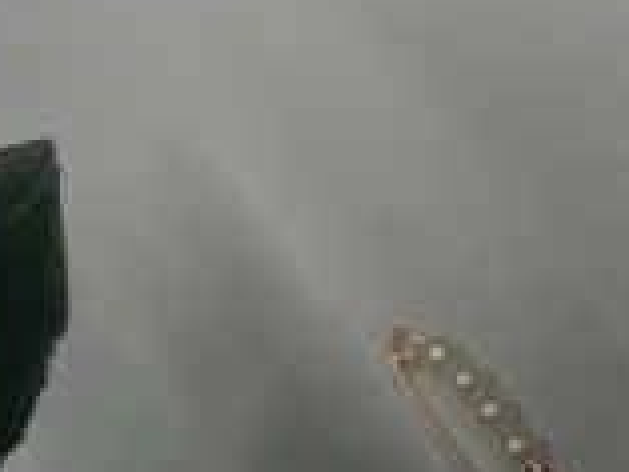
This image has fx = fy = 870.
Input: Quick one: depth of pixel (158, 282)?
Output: 14.5 cm
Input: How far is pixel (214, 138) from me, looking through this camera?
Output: 15.5 cm
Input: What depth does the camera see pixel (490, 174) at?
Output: 14.3 cm
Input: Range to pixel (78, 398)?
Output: 13.9 cm
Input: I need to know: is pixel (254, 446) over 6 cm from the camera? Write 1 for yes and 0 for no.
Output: 1
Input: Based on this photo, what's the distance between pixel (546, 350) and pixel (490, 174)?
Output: 3.1 cm
